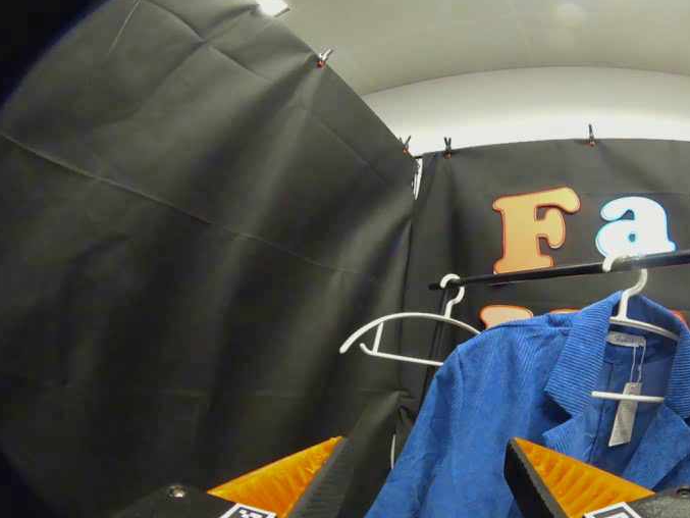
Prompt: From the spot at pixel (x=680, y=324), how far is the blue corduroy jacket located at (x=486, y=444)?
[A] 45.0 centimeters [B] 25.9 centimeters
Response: B

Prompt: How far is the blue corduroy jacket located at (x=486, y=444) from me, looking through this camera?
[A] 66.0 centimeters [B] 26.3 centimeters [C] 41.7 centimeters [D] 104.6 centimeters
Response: B

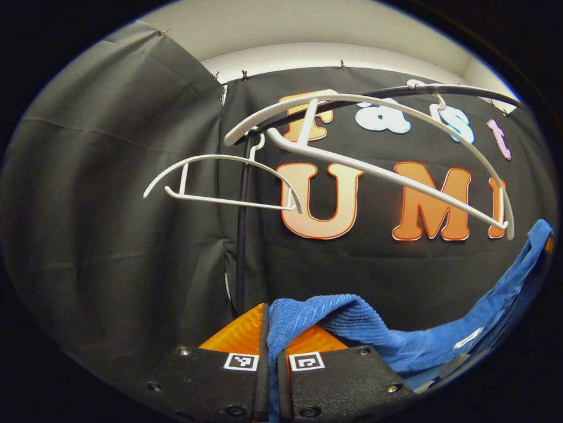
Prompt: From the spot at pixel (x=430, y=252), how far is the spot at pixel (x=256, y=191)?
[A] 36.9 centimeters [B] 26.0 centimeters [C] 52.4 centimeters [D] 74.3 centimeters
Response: D

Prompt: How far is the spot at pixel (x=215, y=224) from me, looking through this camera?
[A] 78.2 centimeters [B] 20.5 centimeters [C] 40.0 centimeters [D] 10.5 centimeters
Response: A

